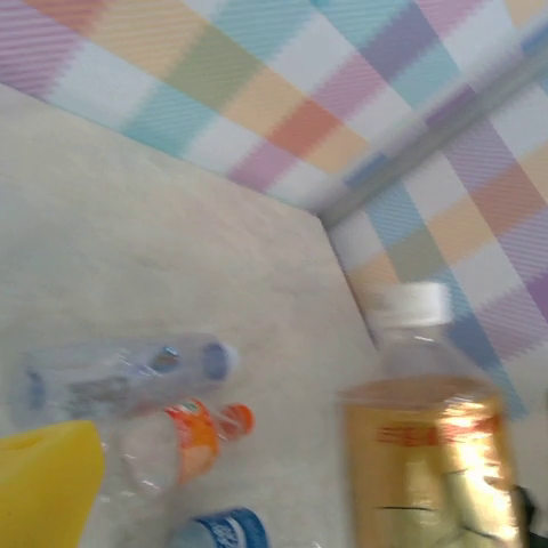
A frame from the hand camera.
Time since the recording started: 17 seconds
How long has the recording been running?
17 seconds

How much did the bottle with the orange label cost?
I can't tell its price from the photo.

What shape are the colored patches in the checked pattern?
They are roughly square or rectangular.

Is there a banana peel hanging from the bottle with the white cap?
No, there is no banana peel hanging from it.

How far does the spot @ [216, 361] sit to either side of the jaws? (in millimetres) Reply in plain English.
Looks like 95 millimetres to the left.

